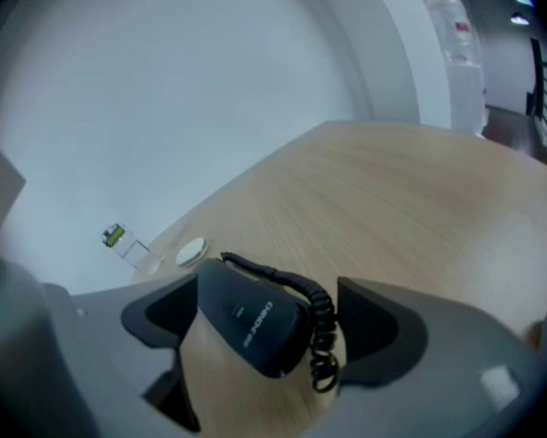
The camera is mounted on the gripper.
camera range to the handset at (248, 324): 9.3 centimeters
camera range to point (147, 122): 33.2 centimeters
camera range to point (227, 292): 11.2 centimeters
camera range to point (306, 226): 19.1 centimeters
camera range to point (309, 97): 44.2 centimeters
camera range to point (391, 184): 16.3 centimeters
